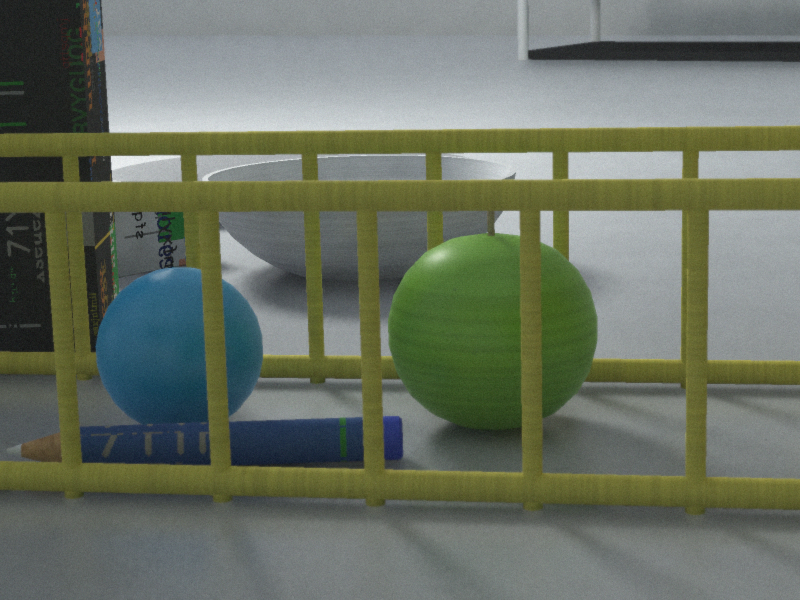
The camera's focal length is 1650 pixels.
Input: Would you say the ball at column 171, row 348 is behind the surface at column 760, row 521, depth-wise, from the camera's view?
Output: Yes
Input: Can you tell how far the surface at column 570, row 280 is from the camera? In centimetres, please. Round it. Just the number.
Output: 54
Input: Please determine whether the surface at column 282, row 473 is closer to the camera than the surface at column 603, row 273.
Output: Yes
Input: Of the surface at column 296, row 445 and the surface at column 325, row 582, which lies nearer to the camera?
Output: surface at column 325, row 582
Input: Please report the distance between the lens and the marker at column 244, row 442. In centimetres, please. Round it. Just the number.
Output: 52
